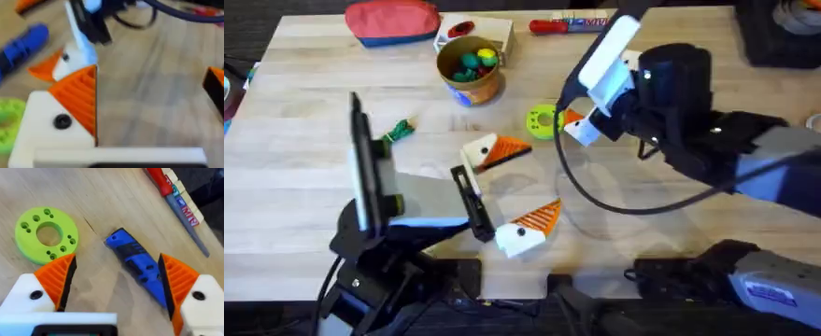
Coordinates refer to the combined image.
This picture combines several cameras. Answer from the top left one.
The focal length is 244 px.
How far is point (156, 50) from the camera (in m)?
0.60
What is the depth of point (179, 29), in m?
0.70
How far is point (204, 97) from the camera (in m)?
0.46
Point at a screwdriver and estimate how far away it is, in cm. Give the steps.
Position in the image: (15, 51)
Edge pixels: (7, 44), (23, 64)
Size in pixels = sqrt((23 - 7)^2 + (64 - 44)^2) = 26 px
True size ≈ 4.8 cm
Depth = focal length * true size / size in pixels = 244 * 4.8 / 26 = 45.0 cm
